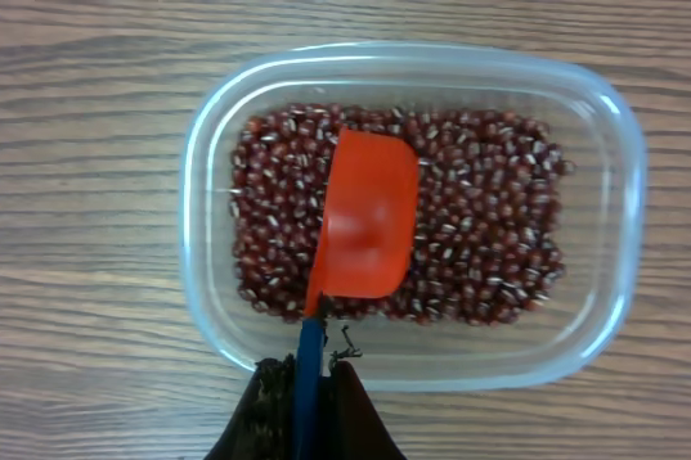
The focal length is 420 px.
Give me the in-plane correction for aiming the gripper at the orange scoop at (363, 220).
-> Right: 0.6 in; up: 0.7 in.
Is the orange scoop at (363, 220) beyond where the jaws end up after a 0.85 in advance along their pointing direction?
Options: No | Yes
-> Yes
